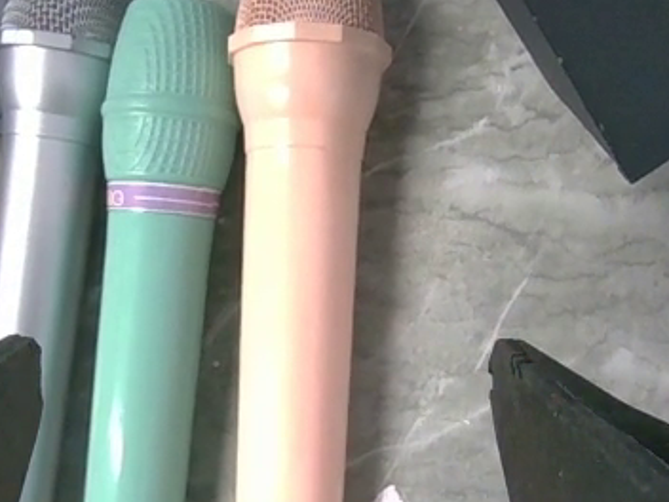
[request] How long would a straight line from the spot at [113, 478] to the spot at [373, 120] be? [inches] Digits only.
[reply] 5.5
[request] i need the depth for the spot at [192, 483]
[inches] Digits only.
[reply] 11.0
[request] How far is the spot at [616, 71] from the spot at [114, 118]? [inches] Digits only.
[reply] 5.9
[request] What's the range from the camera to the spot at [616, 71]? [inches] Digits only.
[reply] 7.1
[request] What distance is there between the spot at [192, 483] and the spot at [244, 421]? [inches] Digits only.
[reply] 2.1
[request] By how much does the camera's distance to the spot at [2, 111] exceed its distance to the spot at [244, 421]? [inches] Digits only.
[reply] 1.6
